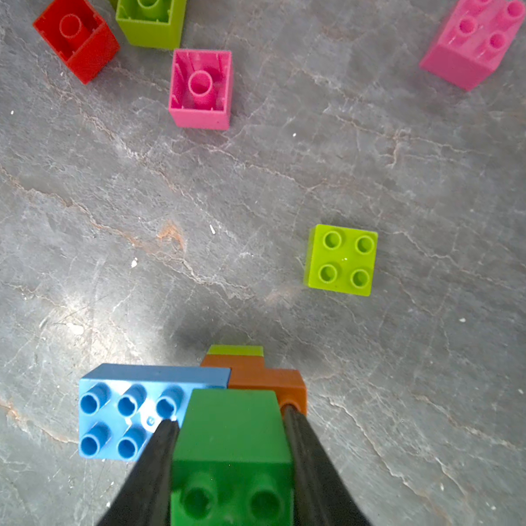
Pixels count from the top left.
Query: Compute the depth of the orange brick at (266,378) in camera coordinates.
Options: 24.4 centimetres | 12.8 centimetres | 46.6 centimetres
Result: 12.8 centimetres
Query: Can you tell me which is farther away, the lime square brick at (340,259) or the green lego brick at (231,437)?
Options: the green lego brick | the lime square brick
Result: the lime square brick
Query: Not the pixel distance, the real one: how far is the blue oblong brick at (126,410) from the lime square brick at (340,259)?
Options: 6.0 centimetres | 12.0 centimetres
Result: 12.0 centimetres
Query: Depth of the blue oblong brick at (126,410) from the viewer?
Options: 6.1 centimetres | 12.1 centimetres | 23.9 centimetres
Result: 12.1 centimetres
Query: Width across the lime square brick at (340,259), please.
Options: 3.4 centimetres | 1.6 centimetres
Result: 3.4 centimetres
